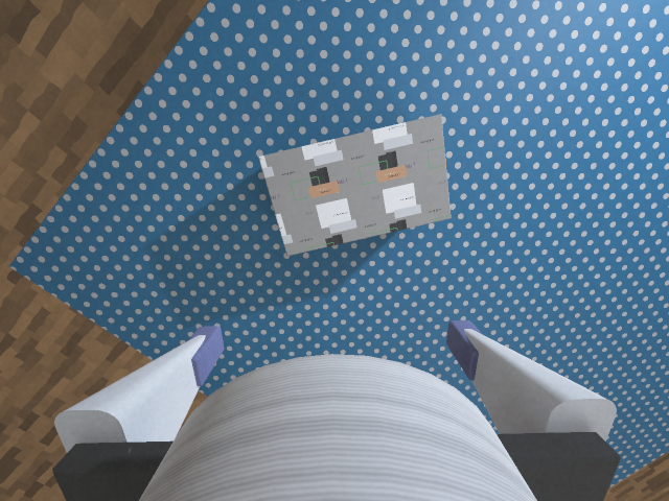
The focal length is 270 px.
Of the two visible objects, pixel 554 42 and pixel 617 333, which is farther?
pixel 617 333

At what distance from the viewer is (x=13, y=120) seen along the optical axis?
33.40 inches

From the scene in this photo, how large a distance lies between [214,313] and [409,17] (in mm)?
440

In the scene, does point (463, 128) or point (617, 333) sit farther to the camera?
point (617, 333)

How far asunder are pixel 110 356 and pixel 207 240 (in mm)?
1172

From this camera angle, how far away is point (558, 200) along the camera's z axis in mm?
362

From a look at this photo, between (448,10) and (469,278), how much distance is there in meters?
0.33

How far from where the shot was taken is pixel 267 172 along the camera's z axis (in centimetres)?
25.3

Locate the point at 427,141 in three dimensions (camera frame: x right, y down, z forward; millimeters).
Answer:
(88, -104, 253)

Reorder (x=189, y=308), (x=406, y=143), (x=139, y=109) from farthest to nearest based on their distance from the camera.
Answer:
(x=189, y=308)
(x=139, y=109)
(x=406, y=143)

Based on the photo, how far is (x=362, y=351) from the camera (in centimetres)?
41.3

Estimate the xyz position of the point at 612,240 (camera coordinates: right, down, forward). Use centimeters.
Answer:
(40.1, -1.4, 38.3)

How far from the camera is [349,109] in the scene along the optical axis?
31.5cm

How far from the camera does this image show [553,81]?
31.9cm

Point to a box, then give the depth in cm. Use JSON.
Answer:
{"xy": [359, 185], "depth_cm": 26.1}

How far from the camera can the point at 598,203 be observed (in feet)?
1.20

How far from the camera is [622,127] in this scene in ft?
1.11

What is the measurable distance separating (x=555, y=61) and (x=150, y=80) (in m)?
0.47
